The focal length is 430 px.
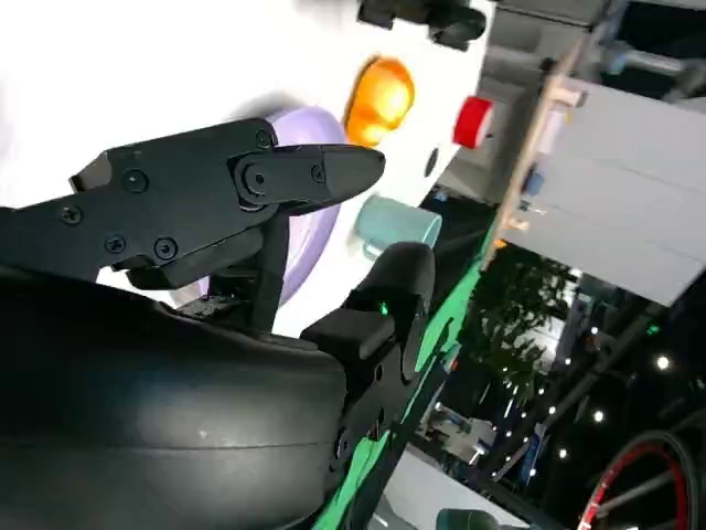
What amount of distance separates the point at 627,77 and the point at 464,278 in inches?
77.58

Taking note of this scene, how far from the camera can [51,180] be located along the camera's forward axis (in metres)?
0.205

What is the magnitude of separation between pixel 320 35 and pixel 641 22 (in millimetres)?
2815

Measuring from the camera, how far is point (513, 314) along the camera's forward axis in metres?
4.096

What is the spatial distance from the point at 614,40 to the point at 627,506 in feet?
14.018

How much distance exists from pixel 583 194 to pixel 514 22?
0.951 meters

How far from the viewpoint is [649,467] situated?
165.37 inches

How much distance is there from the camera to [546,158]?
222.5cm

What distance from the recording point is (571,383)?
15.255ft

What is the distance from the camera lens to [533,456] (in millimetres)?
4896

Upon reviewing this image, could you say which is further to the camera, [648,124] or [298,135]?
[648,124]

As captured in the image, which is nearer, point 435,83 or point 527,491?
point 435,83

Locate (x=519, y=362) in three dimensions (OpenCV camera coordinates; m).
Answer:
(1.630, 0.928, 4.248)

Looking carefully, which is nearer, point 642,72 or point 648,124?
point 648,124

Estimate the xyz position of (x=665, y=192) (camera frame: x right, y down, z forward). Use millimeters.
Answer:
(1495, -364, 2049)

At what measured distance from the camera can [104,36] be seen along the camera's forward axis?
0.201 meters

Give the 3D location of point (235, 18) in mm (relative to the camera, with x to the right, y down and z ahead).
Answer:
(-72, -154, 263)

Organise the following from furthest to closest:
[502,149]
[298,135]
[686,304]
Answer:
[686,304]
[502,149]
[298,135]

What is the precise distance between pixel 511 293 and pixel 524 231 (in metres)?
1.601

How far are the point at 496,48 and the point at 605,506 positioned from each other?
466.9 centimetres

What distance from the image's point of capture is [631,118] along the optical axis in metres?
1.929

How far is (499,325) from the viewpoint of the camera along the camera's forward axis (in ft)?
13.481

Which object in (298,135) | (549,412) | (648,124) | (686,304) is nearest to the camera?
(298,135)
